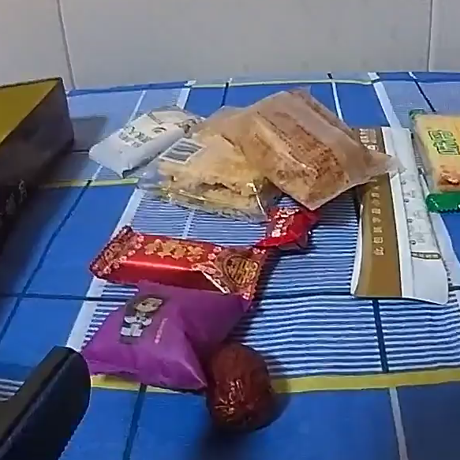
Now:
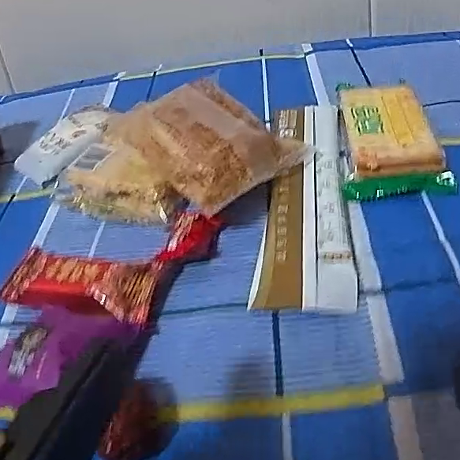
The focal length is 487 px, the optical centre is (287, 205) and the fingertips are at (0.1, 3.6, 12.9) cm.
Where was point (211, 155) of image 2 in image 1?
[313, 156]
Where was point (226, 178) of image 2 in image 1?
[325, 179]
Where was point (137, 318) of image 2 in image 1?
[245, 297]
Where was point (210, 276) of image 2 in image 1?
[306, 267]
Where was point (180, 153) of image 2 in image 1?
[284, 152]
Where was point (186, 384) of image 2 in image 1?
[296, 358]
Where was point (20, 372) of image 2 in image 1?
[135, 335]
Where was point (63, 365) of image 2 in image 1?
[186, 332]
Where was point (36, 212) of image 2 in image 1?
[118, 198]
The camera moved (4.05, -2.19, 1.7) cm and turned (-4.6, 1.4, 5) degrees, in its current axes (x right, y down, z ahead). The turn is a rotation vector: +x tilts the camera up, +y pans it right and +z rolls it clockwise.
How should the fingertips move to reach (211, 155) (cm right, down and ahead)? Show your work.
Same point in image 1: (313, 156)
Lens distortion: small
Corrected for the turn = (313, 156) rotated by (4.6, -1.4, -5) degrees = (295, 115)
Parallax in x = 295 - 211 = 84 px
Pixels from centre = 295 - 287 = 8 px
Depth = (focal length * move right - pixels from centre * move ahead) / parallax = (487 * 4.05 - 8 * 1.7) / 84 = (1972.35 - 13.6) / 84 = 1958.75 / 84 = 23.3 cm
Right of the camera = (x - centre x) * depth / focal length = (211 - 287) * 23.3 / 487 = -3.6 cm
Down from the camera = (y - centre y) * depth / focal length = (155 - 205) * 23.3 / 487 = -2.4 cm
Offset = (right, down, depth) - fingertips = (-3.6, -2.4, 23.3) - (0.1, 3.6, 12.9) = (-3.7, -6.0, 10.4) cm
Between the fingers? no
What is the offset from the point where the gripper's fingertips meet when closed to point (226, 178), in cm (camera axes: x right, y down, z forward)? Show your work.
Same point in image 1: (325, 179)
Lens distortion: small
Corrected for the turn = (325, 179) rotated by (4.6, -1.4, -5) degrees = (309, 137)
Parallax in x = 309 - 226 = 83 px
Pixels from centre = 309 - 287 = 22 px
Depth = (focal length * move right - pixels from centre * move ahead) / parallax = (487 * 4.05 - 22 * 1.7) / 83 = (1972.35 - 37.4) / 83 = 1934.95 / 83 = 23.3 cm
Right of the camera = (x - centre x) * depth / focal length = (226 - 287) * 23.3 / 487 = -2.9 cm
Down from the camera = (y - centre y) * depth / focal length = (178 - 205) * 23.3 / 487 = -1.3 cm
Offset = (right, down, depth) - fingertips = (-2.9, -1.3, 23.3) - (0.1, 3.6, 12.9) = (-3.0, -4.9, 10.4) cm
Between the fingers? no
